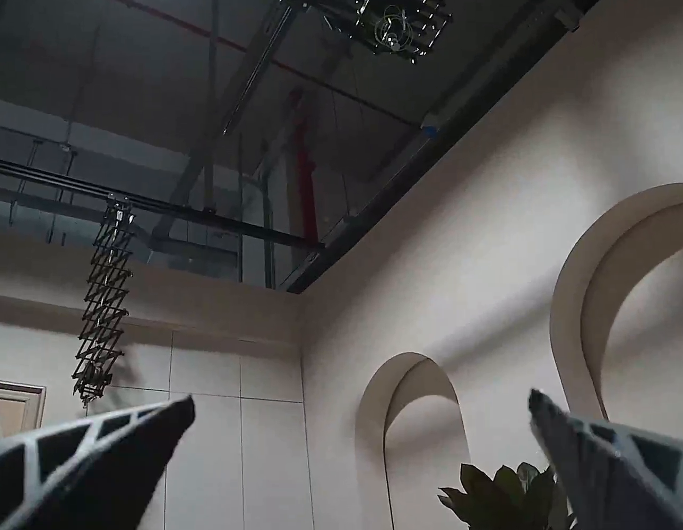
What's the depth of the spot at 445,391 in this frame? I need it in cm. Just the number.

240.9

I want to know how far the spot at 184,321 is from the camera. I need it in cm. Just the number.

293.4

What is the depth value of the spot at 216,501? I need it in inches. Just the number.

99.5

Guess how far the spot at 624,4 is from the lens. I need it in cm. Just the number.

174.1

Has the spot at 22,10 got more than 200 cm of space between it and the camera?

yep

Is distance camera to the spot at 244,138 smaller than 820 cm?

yep

